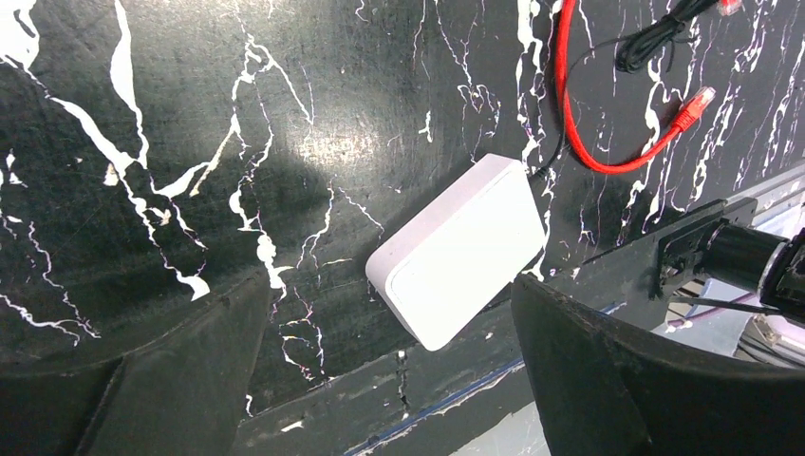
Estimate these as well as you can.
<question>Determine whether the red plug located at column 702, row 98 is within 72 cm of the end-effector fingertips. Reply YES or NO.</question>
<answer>YES.</answer>
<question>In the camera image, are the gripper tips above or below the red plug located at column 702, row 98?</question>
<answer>Below.</answer>
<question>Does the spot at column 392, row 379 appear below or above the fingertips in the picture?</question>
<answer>Below.</answer>
